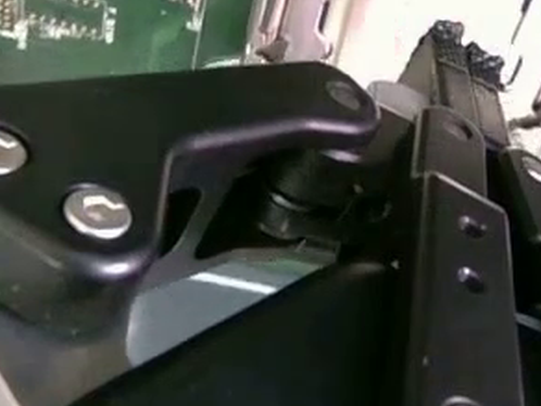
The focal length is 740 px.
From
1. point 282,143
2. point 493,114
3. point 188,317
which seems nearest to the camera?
point 282,143

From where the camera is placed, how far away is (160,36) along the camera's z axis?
0.626 ft

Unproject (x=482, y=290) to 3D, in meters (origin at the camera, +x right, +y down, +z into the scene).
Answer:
(0.024, 0.010, 0.081)

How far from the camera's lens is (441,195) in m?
0.09

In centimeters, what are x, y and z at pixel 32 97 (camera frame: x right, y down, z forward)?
(-2.6, -1.2, 8.5)

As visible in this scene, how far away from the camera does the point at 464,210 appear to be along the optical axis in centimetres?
9.3

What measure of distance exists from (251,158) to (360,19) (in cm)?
8.5

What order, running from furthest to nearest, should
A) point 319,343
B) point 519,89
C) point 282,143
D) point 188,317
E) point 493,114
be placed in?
point 188,317
point 519,89
point 493,114
point 282,143
point 319,343

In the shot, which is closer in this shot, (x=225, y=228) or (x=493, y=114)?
(x=225, y=228)

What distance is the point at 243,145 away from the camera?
0.315 feet

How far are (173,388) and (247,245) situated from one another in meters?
0.04

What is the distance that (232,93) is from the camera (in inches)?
3.96

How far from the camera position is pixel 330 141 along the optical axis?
0.345 ft

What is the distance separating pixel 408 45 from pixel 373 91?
5.1 cm

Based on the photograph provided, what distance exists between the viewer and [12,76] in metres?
0.20

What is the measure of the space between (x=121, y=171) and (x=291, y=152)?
3.0cm

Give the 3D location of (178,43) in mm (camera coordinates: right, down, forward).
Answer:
(-23, -41, 191)

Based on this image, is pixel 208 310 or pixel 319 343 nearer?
pixel 319 343

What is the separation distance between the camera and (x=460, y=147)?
0.11 metres

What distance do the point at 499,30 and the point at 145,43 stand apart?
0.294 feet

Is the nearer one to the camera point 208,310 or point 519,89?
point 519,89

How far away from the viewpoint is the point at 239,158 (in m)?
0.10

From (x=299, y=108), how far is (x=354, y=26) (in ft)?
0.26
